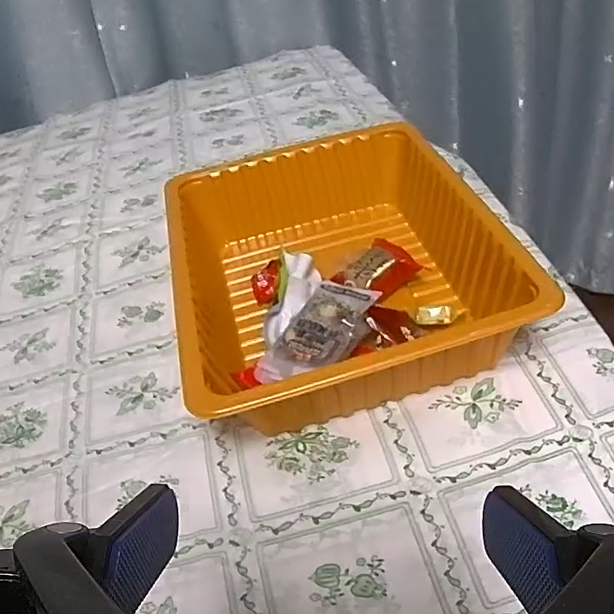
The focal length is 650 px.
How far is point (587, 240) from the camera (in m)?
1.415
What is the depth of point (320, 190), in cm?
54.3
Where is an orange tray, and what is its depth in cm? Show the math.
Pixel: (517, 254)
Edge pixels: (176, 319), (510, 229)
Apparent size = sqrt((510 - 176)^2 + (319 - 229)^2) = 346 px
True size: about 21.6 cm
Depth = focal length * true size / apparent size = 650 * 21.6 / 346 = 40.6 cm
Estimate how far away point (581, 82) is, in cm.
115.8
